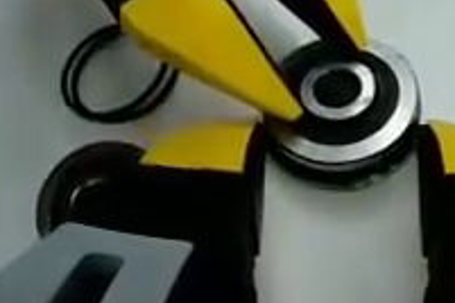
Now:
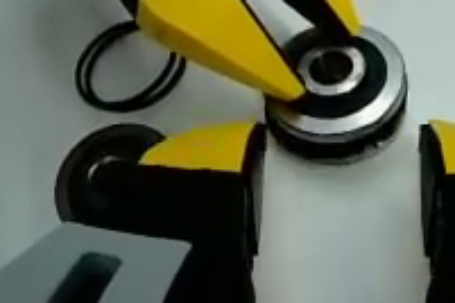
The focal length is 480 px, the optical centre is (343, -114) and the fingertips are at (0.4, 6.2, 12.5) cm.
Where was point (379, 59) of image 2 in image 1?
[390, 80]
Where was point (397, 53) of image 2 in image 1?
[410, 73]
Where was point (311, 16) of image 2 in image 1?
[316, 27]
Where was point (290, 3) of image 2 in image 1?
[294, 10]
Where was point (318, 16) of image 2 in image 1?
[323, 28]
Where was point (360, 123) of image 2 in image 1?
[368, 151]
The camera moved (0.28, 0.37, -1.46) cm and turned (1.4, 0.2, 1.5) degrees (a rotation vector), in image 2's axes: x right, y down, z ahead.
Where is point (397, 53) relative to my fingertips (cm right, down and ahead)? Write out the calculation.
Same point in image 1: (410, 73)
Lens distortion: too large to triangulate
Depth by eye ≈ 13.6 cm
Right of the camera ≈ 1.6 cm
Down from the camera ≈ 5.0 cm
Offset = (right, down, depth) - fingertips = (1.6, 5.0, 13.6) - (0.4, 6.2, 12.5) = (1.2, -1.2, 1.1) cm
Between the fingers? maybe
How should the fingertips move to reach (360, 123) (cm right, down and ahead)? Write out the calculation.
Same point in image 1: (368, 151)
Lens distortion: too large to triangulate
Depth by eye ≈ 11.6 cm
Right of the camera ≈ 0.5 cm
Down from the camera ≈ 6.3 cm
Offset = (right, down, depth) - fingertips = (0.5, 6.3, 11.6) - (0.4, 6.2, 12.5) = (0.1, 0.1, -0.9) cm
Between the fingers? yes
